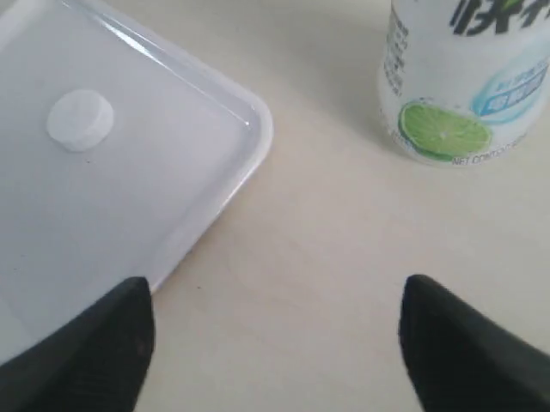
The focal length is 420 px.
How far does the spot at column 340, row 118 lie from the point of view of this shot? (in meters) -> The camera is separated from the spot at column 340, row 118 by 0.223m.
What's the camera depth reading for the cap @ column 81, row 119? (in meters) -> The estimated depth of the cap @ column 81, row 119 from the camera is 0.267m.
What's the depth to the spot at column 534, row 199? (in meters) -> From the viewpoint of this photo, the spot at column 534, row 199 is 0.182m away.
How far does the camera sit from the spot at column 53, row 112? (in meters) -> The distance between the lens and the spot at column 53, row 112 is 0.274m.
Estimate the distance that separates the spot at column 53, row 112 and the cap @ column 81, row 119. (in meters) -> The vector from the spot at column 53, row 112 to the cap @ column 81, row 119 has a length of 0.023m.
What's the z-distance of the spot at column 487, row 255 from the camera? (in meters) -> The z-distance from the camera to the spot at column 487, row 255 is 0.179m.
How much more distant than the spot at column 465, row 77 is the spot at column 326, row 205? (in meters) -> Along the viewing axis, the spot at column 326, row 205 lies beyond the spot at column 465, row 77 by 0.065m.
